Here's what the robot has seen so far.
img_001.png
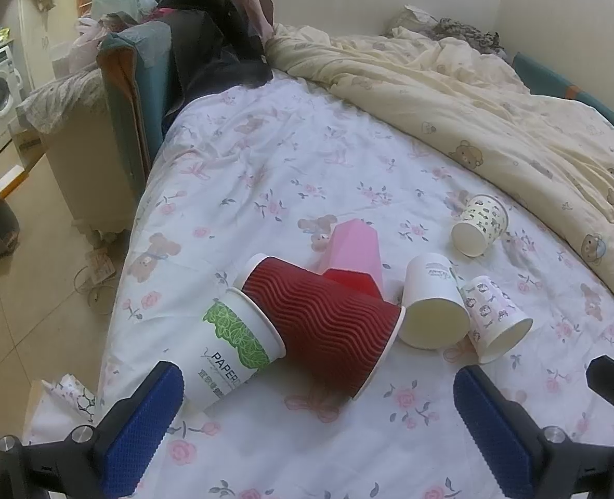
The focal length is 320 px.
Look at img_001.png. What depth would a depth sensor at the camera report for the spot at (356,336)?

About 216 mm.

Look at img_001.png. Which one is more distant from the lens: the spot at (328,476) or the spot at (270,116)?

The spot at (270,116) is the farther one.

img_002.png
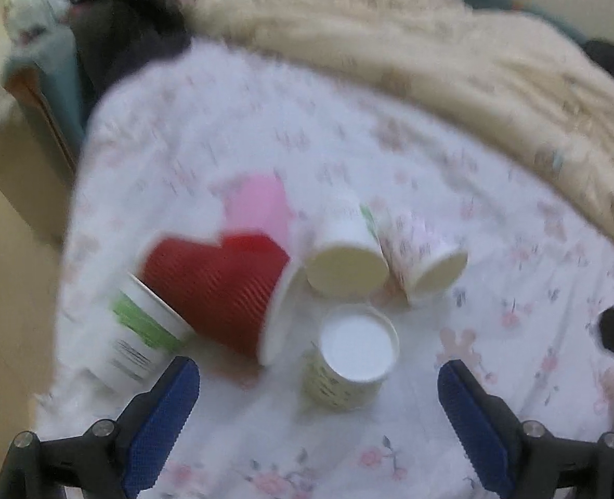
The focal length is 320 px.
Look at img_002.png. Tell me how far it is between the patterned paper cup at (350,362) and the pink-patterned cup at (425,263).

108 mm

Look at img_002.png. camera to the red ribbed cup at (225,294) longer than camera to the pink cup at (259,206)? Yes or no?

No

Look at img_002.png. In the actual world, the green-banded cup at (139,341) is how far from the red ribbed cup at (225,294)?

Somewhere around 78 mm.

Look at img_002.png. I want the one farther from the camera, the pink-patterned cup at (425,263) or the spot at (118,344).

That's the pink-patterned cup at (425,263).

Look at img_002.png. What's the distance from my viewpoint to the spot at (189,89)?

I'd estimate 510 mm.

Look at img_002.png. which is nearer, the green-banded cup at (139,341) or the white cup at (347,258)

The green-banded cup is nearer.

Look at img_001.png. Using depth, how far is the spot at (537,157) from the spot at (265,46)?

Roughly 869 mm in a straight line.

